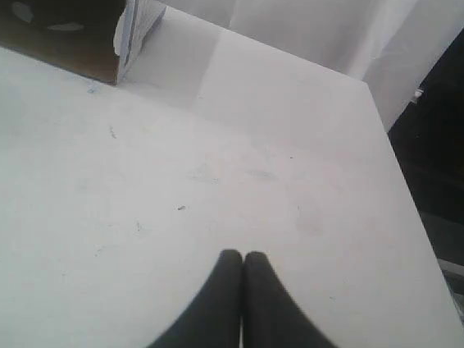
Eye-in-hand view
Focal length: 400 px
Input: In image space from the wrist cam, does the gripper go up or down toward the box at [122, 43]?
A. up B. down
Output: A
Input: Left/right offset of the box at [122, 43] with respect to the end effector?
A. 0.116 metres left B. 0.116 metres right
Output: A
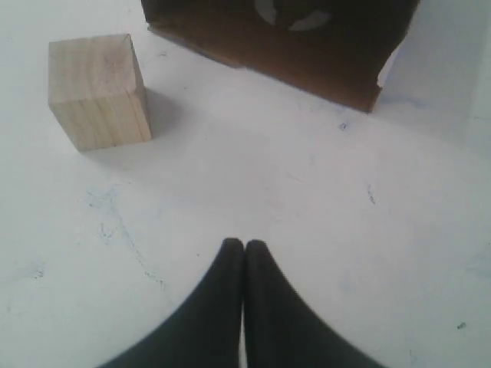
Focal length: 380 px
Input: In image space from the wrist cam, does the gripper go up or down toward the wooden cube?
A. down B. up
Output: B
Input: Left/right offset of the wooden cube with respect to the end effector?
A. 0.099 metres right B. 0.099 metres left
Output: B
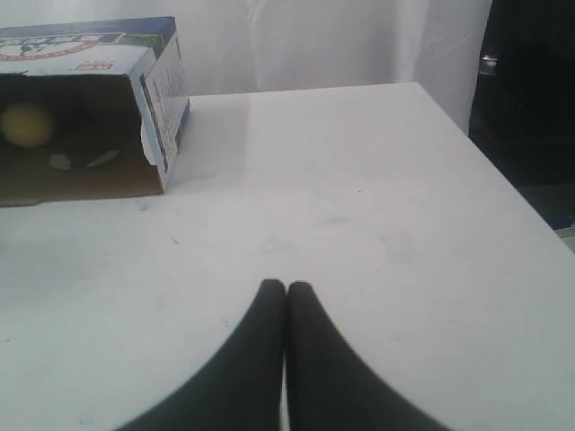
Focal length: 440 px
Input: In image space from the wrist cam, does the gripper go up or down toward the box at [157, 85]?
A. up B. down
Output: A
Input: Left/right offset of the box at [157, 85] with respect to the end effector?
A. 0.132 metres left B. 0.132 metres right
Output: A
